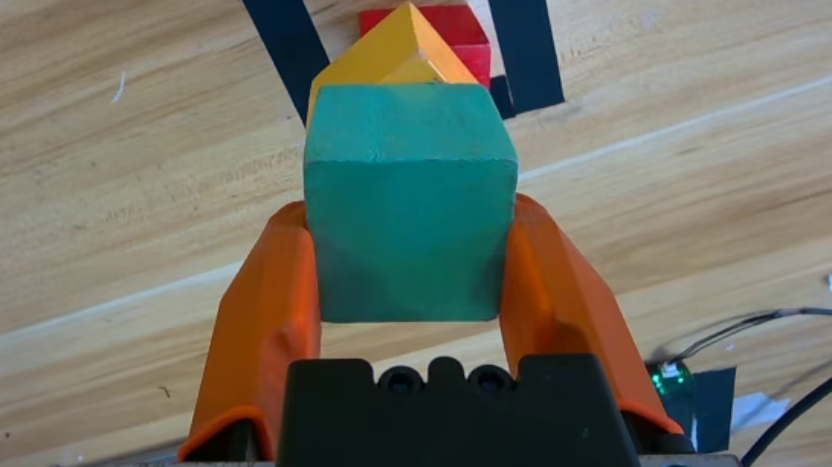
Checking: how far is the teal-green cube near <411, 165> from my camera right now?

113 millimetres

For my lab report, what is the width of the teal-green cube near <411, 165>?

40 millimetres

